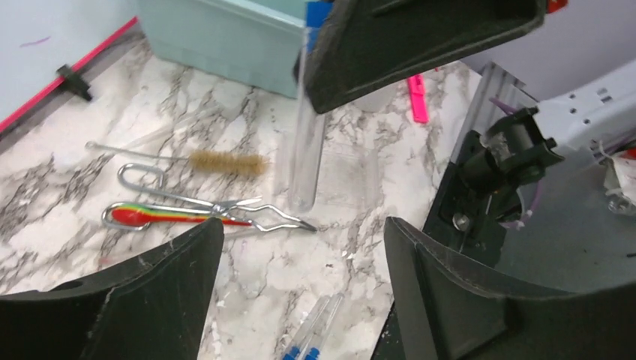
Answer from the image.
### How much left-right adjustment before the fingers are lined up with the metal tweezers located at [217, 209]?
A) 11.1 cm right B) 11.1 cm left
B)

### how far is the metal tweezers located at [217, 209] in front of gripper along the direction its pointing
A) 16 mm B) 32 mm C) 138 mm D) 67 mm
C)

